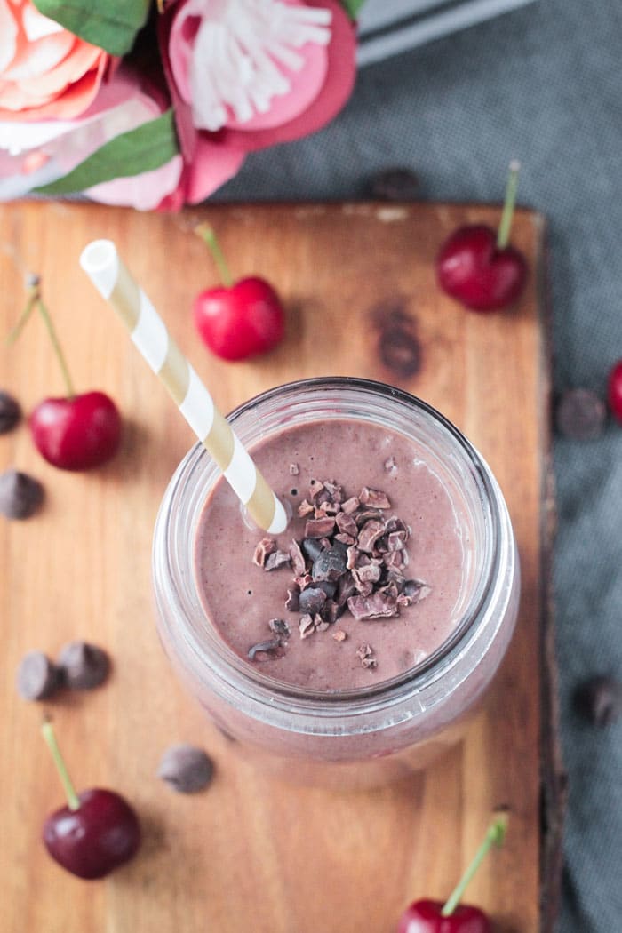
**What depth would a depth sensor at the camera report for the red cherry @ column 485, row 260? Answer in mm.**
About 450 millimetres

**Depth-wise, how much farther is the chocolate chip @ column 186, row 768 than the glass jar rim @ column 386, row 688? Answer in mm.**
About 71 millimetres

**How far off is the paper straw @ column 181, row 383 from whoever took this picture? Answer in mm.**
About 350 millimetres

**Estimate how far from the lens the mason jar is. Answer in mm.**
About 361 millimetres

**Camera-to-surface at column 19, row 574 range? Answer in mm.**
About 449 millimetres

